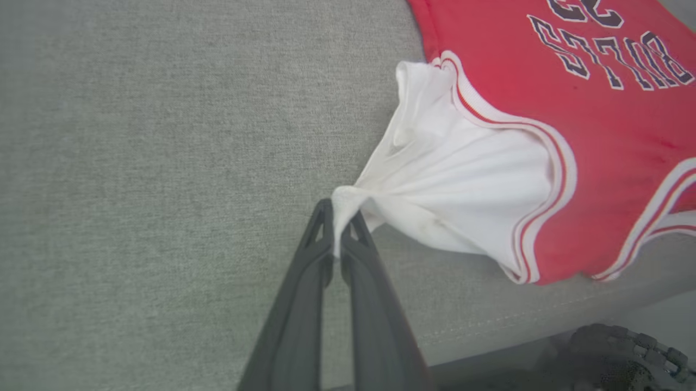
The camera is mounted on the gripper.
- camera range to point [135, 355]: 11.6 cm
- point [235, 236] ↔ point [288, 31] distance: 13.8 cm
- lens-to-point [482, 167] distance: 13.7 cm
